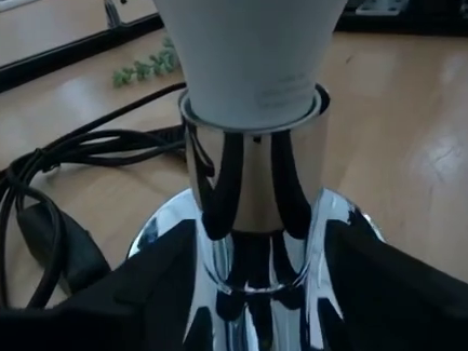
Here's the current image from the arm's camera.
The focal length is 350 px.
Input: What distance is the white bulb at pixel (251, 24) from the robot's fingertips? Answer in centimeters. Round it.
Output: 7
